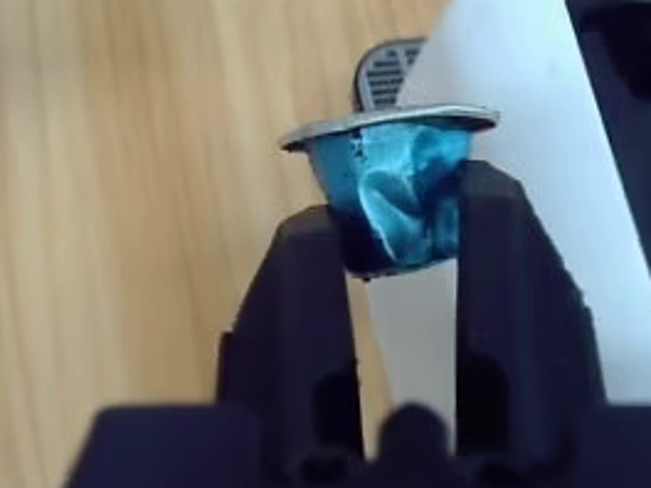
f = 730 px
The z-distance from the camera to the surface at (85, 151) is 41.0 cm.
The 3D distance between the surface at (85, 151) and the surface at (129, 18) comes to 8.6 cm.
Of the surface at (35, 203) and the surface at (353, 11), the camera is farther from the surface at (353, 11).
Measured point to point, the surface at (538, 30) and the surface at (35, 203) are 28.0 cm apart.
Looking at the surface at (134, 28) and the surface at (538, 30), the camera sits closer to the surface at (538, 30).
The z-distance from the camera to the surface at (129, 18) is 43.6 cm.
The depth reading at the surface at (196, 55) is 43.7 cm.
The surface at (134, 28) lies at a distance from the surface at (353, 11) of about 13.3 cm.
